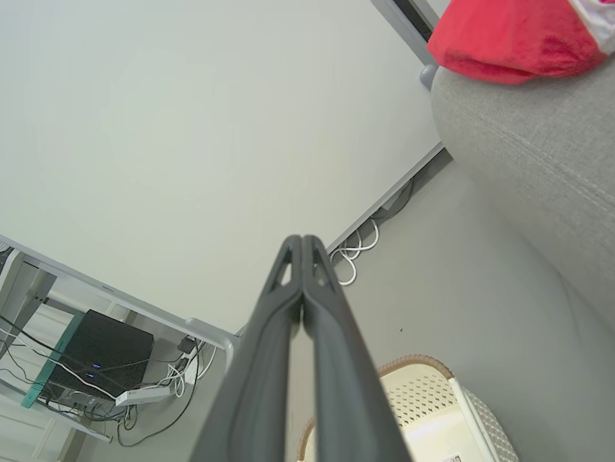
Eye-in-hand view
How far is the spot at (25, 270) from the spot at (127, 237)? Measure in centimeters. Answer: 33.1 centimeters
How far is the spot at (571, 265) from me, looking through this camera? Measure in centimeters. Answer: 23.6 centimeters
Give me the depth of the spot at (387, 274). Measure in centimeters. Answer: 76.5 centimeters
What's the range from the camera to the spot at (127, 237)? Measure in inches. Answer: 31.2 inches
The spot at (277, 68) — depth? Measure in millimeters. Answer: 618 millimeters
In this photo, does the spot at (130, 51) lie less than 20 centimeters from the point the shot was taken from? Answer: no
